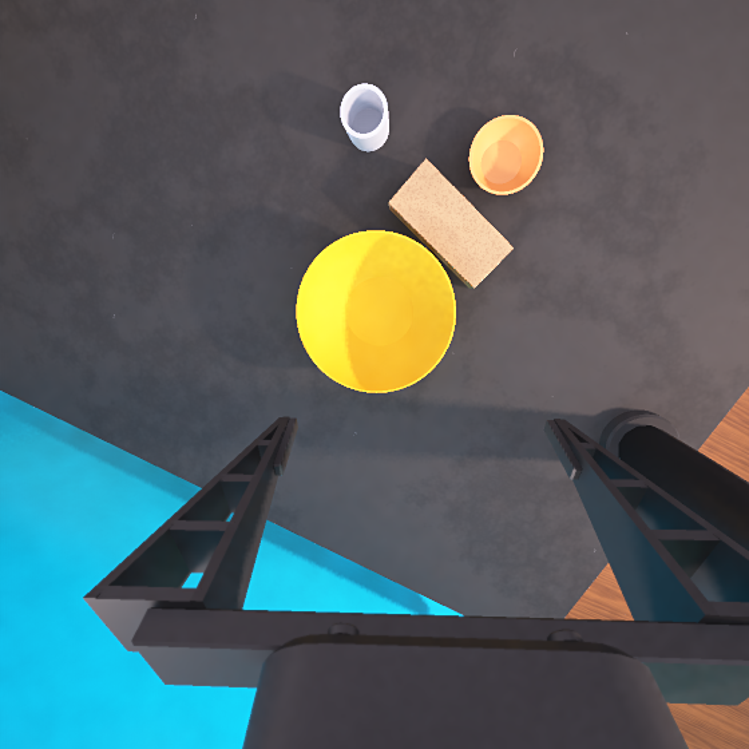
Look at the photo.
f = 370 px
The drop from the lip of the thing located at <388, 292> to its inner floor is 6.2 cm.
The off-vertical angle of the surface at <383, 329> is 90°.
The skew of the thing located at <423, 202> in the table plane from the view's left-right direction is 43°.
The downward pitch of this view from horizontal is 75°.
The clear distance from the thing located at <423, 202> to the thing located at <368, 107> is 5.6 cm.
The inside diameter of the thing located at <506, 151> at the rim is 7.4 cm.
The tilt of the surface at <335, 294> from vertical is 53°.
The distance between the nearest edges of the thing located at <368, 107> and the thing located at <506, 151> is 9.7 cm.
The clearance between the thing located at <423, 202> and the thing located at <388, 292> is 1.4 cm.
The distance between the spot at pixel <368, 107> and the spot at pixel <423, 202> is 13.6 cm.
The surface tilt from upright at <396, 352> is 55°.
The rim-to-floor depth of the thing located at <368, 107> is 4.2 cm.
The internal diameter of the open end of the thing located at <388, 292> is 18.1 cm.
